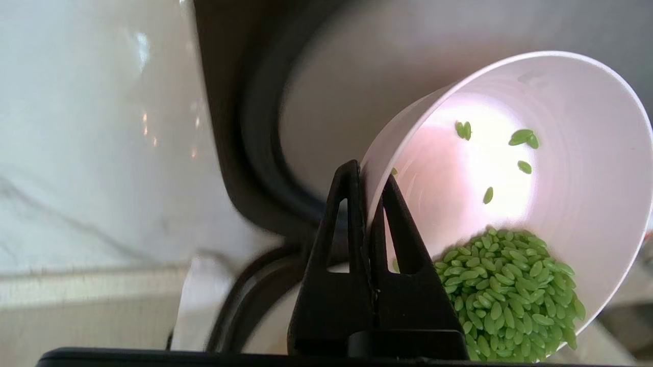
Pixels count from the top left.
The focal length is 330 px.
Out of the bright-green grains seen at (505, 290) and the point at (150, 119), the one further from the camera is the point at (150, 119).
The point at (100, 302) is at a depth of 38 centimetres.
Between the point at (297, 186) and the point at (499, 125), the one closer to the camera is the point at (499, 125).
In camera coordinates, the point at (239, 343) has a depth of 22 centimetres.
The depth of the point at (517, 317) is 15 centimetres.
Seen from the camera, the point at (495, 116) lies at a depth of 16 centimetres.
